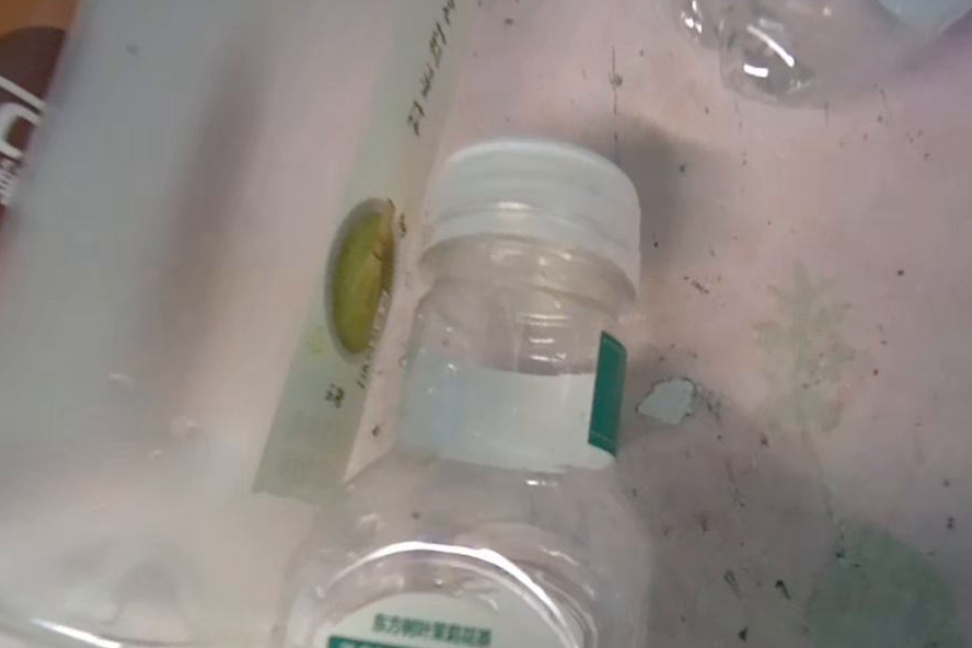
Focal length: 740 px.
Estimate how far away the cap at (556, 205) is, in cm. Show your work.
Actual span ≈ 3.8 cm
Edge pixels: (431, 183), (640, 221)
Apparent span = √((640 - 431)² + (221 - 183)²) = 212 px
Distance = focal length × actual span / apparent span = 740 × 3.8 / 212 = 13.3 cm
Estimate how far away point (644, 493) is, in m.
0.161
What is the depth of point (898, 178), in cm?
16.6
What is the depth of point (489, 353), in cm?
12.4
